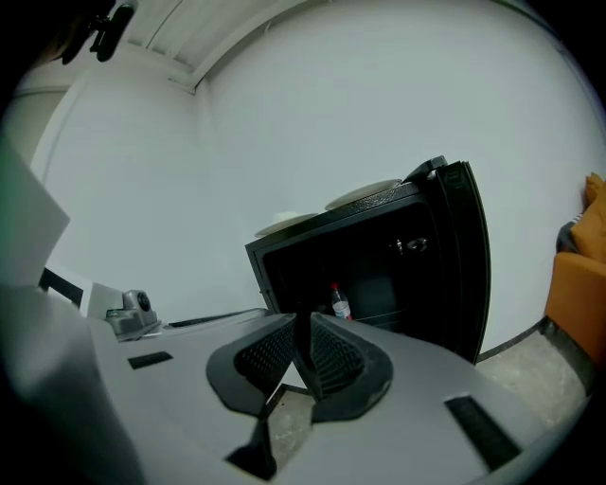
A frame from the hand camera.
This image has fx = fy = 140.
how far apart the surface at (x=186, y=157) and the surface at (x=311, y=180)
In millimetres, please.
Answer: 819
Give the depth of the surface at (x=194, y=170) relative to the camera. In millimetres, please.
Answer: 707
Looking at this photo, is the surface at (x=259, y=182) or the surface at (x=335, y=151) farther from where the picture was taken?
Answer: surface at (x=259, y=182)
depth from camera for the surface at (x=311, y=180)
In millimetres, please.
Answer: 583
In three-dimensional space, how far apart are the surface at (x=380, y=121) and the surface at (x=194, y=170), in millimetres?
Answer: 1026
I'm wondering how far the surface at (x=335, y=151) is from the surface at (x=259, y=182). In millimetres, please.
Answer: 397
